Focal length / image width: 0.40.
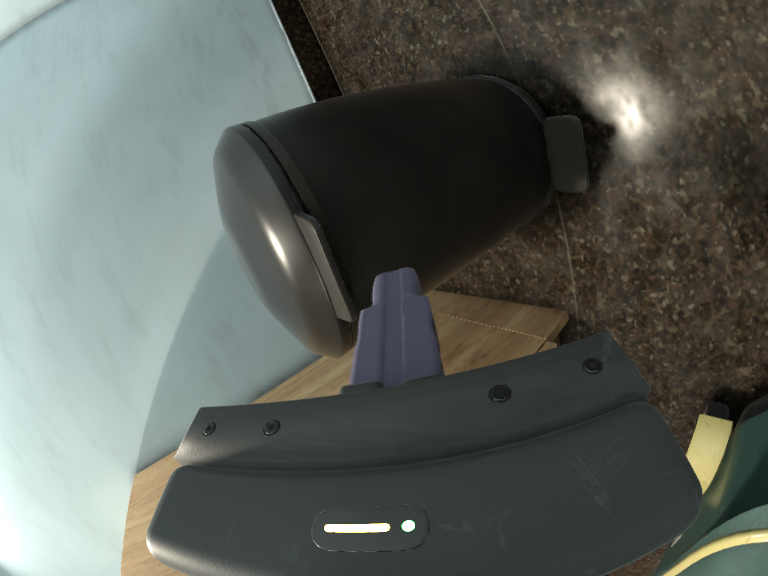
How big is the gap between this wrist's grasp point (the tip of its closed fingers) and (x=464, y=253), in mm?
161

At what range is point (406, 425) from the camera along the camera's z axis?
56mm

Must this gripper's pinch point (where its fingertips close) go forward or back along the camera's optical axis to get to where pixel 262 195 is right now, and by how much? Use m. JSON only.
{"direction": "forward", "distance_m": 0.028}

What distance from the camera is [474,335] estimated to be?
51.9 cm

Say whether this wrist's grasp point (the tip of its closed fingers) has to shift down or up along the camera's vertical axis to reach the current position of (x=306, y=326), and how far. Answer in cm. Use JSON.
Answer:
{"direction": "down", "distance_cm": 2.9}

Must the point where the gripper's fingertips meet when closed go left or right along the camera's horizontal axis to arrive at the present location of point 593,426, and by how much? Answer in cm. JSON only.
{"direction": "right", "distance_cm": 2.8}

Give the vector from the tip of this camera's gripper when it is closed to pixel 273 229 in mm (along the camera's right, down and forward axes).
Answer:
(-77, -37, 32)

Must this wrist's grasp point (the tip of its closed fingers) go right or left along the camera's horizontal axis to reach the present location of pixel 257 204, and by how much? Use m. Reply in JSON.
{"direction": "left", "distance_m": 0.089}

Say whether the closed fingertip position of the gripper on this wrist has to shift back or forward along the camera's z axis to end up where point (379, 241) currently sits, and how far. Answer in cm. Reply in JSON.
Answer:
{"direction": "forward", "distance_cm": 6.3}

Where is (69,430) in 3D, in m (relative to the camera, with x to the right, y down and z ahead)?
(-0.677, 0.307, 0.368)

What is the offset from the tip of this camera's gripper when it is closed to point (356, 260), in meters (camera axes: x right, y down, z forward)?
(-0.026, -0.018, 0.056)

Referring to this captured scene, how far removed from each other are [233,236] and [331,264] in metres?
0.12

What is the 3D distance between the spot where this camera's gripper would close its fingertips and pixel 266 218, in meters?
0.10

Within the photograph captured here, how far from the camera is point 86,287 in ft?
1.31

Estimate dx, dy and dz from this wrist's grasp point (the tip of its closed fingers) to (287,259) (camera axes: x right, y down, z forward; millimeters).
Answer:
(-69, -18, 38)

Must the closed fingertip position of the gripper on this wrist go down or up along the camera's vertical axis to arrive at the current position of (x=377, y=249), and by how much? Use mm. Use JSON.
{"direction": "up", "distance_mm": 27}

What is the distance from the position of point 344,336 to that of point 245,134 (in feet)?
0.55

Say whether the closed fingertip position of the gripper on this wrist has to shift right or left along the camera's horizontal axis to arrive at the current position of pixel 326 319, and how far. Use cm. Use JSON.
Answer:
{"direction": "left", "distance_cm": 4.8}

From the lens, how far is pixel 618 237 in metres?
0.33

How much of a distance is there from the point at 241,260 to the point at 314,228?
128 millimetres
